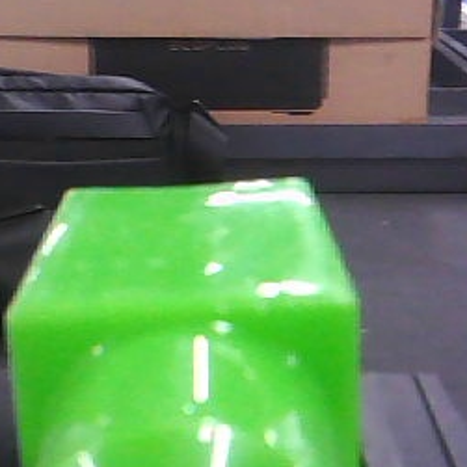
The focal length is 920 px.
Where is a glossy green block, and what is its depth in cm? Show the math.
Pixel: (181, 319)
Endpoints: (17, 420), (358, 420)
Apparent size = 358 − 17 = 341 px
Actual size ≈ 3.3 cm
Distance from the camera = focal length × actual size / apparent size = 920 × 3.3 / 341 = 8.9 cm
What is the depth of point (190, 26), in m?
0.905
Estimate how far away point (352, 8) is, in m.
0.907
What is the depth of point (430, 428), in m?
0.098
